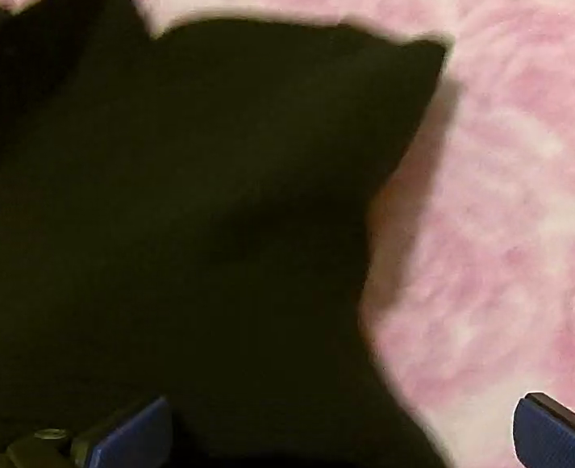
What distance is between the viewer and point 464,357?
0.773 feet

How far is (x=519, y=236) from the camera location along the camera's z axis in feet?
0.820

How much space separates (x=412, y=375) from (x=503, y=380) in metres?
0.038

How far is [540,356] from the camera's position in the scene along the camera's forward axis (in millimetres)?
227

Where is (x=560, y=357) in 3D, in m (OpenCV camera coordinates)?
(0.111, 0.050, 0.224)

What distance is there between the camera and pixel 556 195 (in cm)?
23.1

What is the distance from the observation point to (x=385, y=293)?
0.258 metres

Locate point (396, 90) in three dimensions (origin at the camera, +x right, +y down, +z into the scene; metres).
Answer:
(0.041, -0.055, 0.223)

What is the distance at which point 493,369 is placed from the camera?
230 millimetres

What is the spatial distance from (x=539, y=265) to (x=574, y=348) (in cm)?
4.1

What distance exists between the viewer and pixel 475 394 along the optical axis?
0.227 metres

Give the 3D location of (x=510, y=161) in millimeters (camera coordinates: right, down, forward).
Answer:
(98, -33, 253)

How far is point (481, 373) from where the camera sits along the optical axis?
230 millimetres

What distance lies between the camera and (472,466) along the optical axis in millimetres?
206
